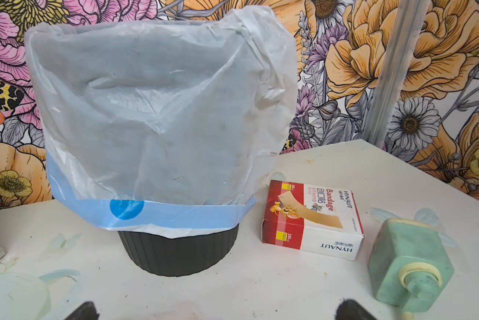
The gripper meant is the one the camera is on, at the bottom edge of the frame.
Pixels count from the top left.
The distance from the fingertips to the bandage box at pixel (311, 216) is 30 cm.
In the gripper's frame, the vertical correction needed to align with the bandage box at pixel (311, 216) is 12 cm down.
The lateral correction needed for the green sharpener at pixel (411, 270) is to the right.
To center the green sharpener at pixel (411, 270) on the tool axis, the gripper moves 20 cm to the right and 11 cm down.
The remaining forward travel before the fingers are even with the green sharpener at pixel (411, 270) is 12 cm.
